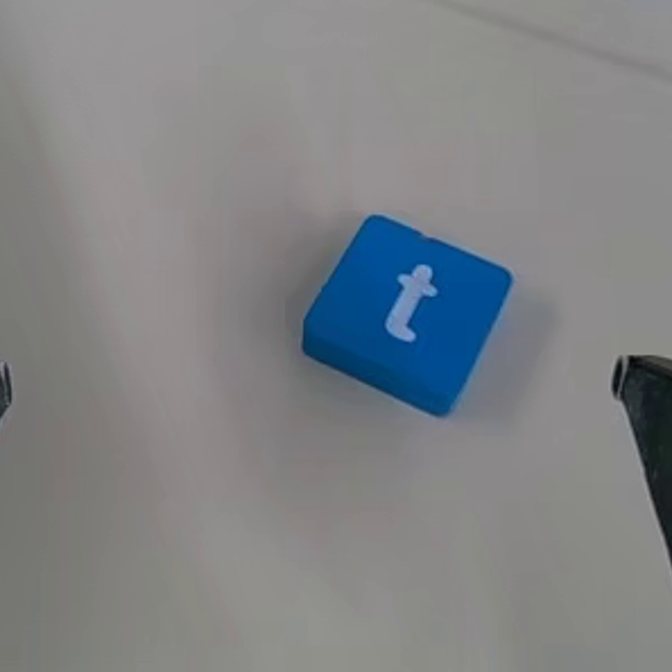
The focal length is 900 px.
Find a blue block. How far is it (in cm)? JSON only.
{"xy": [403, 317], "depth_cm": 17.5}
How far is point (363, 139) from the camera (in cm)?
21.4
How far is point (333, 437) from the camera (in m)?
0.172
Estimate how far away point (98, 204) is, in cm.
20.6
